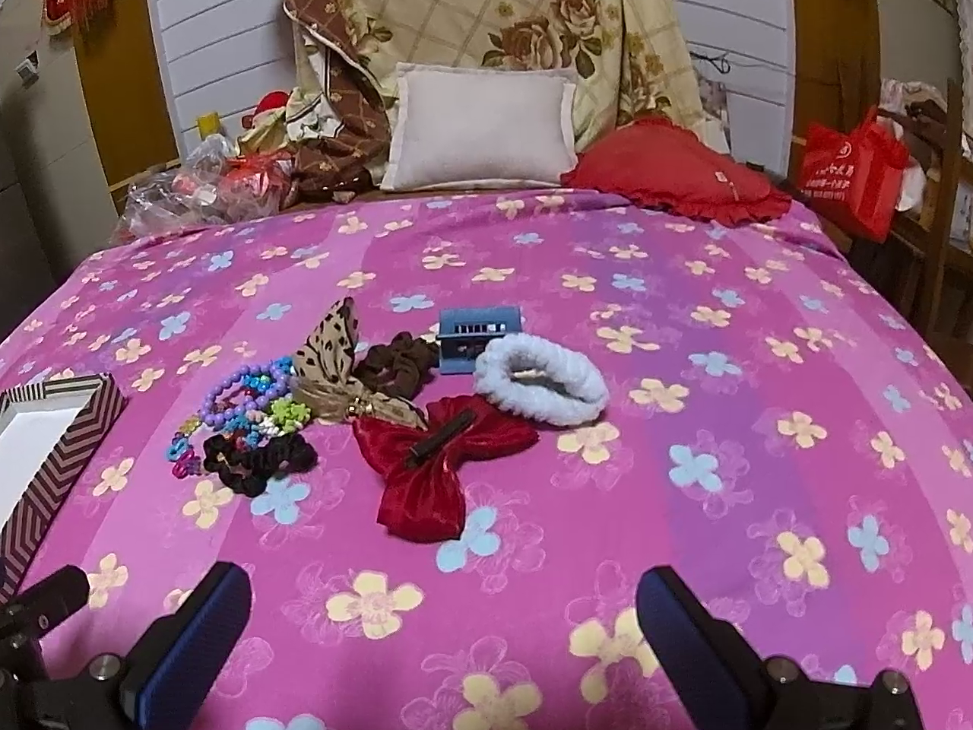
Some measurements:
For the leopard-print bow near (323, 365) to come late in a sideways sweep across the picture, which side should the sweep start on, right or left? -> right
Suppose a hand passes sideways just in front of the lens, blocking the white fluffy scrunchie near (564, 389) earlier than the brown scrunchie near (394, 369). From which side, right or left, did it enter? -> right
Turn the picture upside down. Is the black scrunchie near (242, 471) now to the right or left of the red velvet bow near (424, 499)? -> right
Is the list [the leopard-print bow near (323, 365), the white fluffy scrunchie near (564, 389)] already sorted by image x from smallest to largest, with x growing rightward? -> yes
